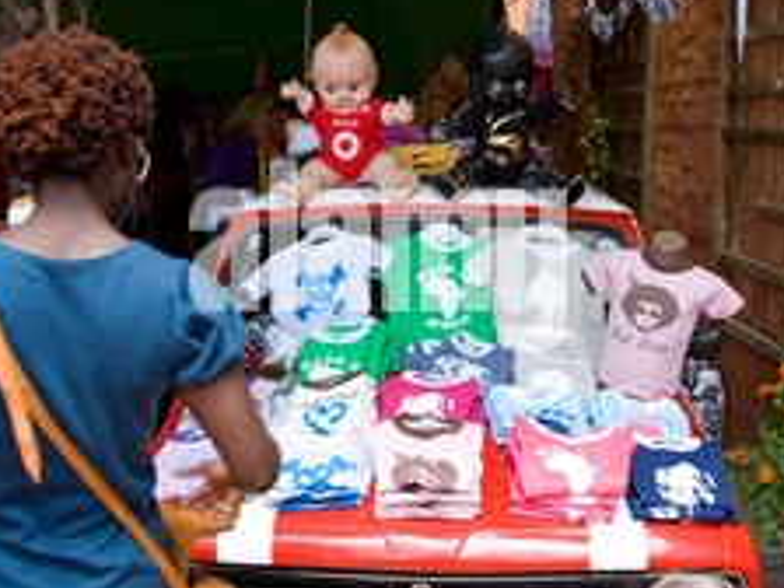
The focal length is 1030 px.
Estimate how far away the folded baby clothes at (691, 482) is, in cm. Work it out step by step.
Endpoints: (627, 495), (735, 495)
Physical size ≈ 27.7 cm
Size in the image = 735 - 627 = 108 px
Depth = focal length · physical size / size in the image = 1030 · 27.7 / 108 = 264.2 cm
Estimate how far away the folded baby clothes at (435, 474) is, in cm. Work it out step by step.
Endpoints: (373, 466), (483, 467)
Physical size ≈ 28.9 cm
Size in the image = √((483 - 373)² + (467 - 466)²) = 110 px
Depth = focal length · physical size / size in the image = 1030 · 28.9 / 110 = 270.6 cm
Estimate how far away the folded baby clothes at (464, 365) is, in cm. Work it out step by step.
Endpoints: (403, 349), (514, 372)
Physical size ≈ 37.9 cm
Size in the image = √((514 - 403)² + (372 - 349)²) = 113 px
Depth = focal length · physical size / size in the image = 1030 · 37.9 / 113 = 345.5 cm
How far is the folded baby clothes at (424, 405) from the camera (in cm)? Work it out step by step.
Endpoints: (377, 403), (483, 403)
Physical size ≈ 32.5 cm
Size in the image = 483 - 377 = 106 px
Depth = focal length · physical size / size in the image = 1030 · 32.5 / 106 = 315.8 cm
